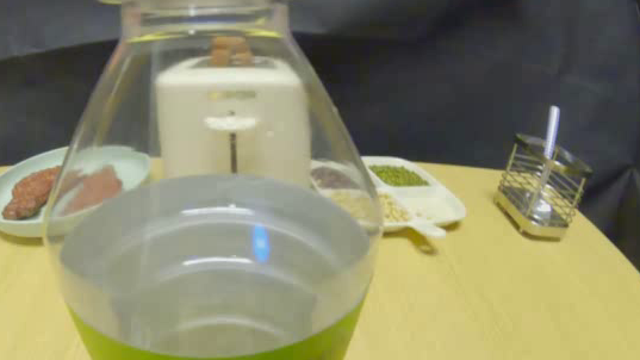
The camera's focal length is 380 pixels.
[request] Which one's further back, the white boxy appliance at x=231, y=116 or the spoon at x=541, y=188?
[reply] The spoon.
[request] What's the depth of the point at x=436, y=61 in this frame?
[reply] About 0.580 metres.
[request] Is the point at x=42, y=72 further away from the camera than the point at x=242, y=324?
[reply] Yes.
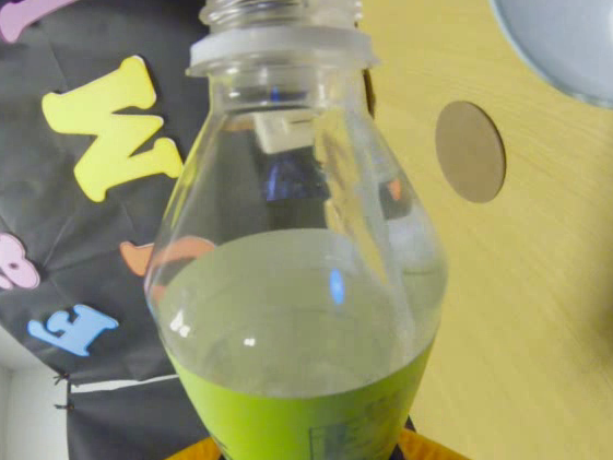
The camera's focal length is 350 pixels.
[request] Which one's further back, the point at x=551, y=287 or the point at x=131, y=428?
[reply] The point at x=131, y=428.
[request] What's the depth of the point at x=513, y=58 in this frame?
[reply] About 0.187 metres.
[request] Is the point at x=99, y=180 further away from the camera than the point at x=148, y=58?
[reply] Yes.
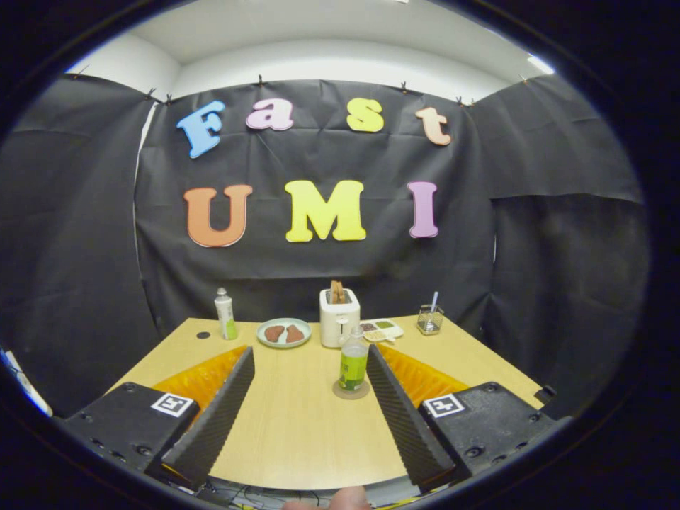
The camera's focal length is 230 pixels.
[request] Which one's further back, the toaster at x=339, y=317 or the round coaster at x=350, y=390?
[reply] The toaster.
[request] What's the depth of the bottle at x=353, y=363 in this frame?
[reply] About 0.442 metres.
[request] Is the cup at x=430, y=320 further away from the camera than the point at x=384, y=180?
[reply] No.
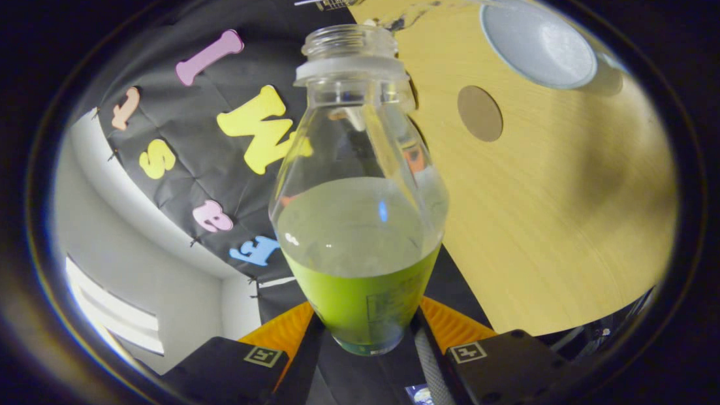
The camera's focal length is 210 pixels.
[request] Which one's further back, the point at x=439, y=76 or the round brown coaster at x=479, y=113?
[reply] The point at x=439, y=76.
[request] What's the depth of the point at x=266, y=140 in this frame?
[reply] About 0.725 metres.
[request] Is the point at x=203, y=164 further away from the camera than the point at x=444, y=291?
[reply] No.
